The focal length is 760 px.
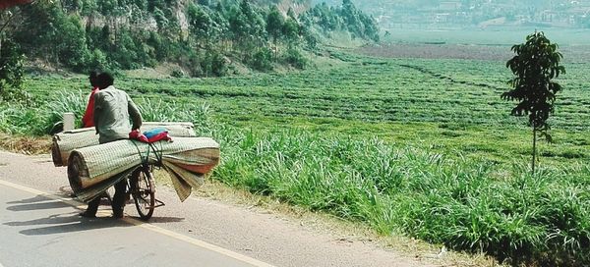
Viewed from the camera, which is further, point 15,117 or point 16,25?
point 16,25

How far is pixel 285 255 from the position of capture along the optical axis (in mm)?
6242

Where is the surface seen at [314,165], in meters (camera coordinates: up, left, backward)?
(-0.40, -0.24, -9.56)

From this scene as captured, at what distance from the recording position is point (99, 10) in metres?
73.8

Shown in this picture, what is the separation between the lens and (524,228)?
7805mm

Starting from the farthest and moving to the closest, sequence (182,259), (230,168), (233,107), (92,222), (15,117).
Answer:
(233,107)
(15,117)
(230,168)
(92,222)
(182,259)

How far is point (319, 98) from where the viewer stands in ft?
198

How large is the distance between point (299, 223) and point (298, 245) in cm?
90

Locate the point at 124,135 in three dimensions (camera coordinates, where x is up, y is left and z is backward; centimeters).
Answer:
(-2, 163, -723)

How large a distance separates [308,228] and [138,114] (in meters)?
1.98

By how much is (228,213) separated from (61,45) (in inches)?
2295

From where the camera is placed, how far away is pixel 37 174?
31.0 feet

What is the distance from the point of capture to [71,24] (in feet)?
208

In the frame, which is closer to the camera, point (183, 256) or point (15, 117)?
point (183, 256)

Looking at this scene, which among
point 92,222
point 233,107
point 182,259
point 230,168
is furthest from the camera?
point 233,107

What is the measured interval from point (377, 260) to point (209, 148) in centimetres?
221

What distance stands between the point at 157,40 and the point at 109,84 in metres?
67.9

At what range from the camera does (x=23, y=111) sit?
13.6 m

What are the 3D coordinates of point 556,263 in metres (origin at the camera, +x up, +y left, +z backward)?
(-1.36, -2.73, -7.93)

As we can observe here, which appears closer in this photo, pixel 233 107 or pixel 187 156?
pixel 187 156

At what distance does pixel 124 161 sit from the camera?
6.96 m

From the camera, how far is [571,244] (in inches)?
313

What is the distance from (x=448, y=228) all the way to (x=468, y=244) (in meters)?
0.31
